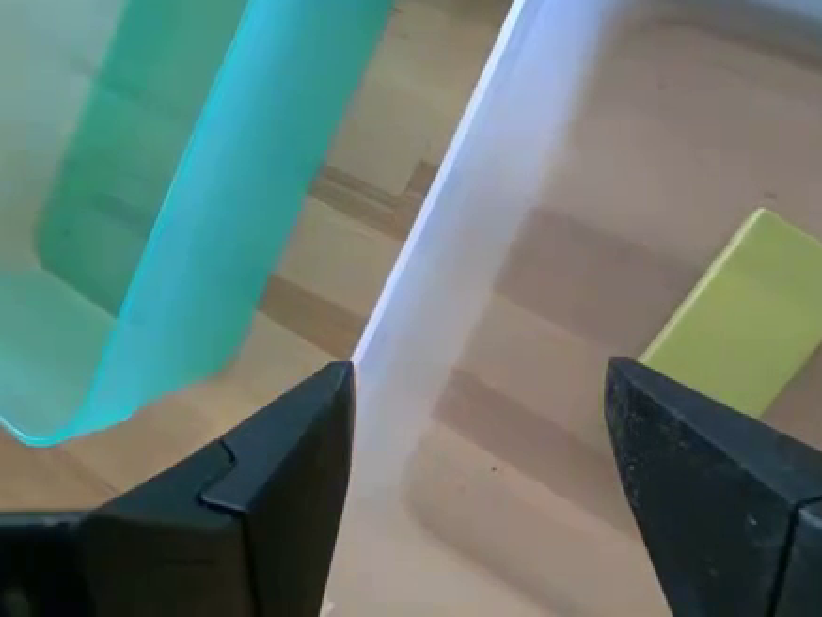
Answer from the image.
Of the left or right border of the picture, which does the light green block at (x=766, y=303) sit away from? left
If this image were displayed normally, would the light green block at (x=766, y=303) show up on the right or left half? right
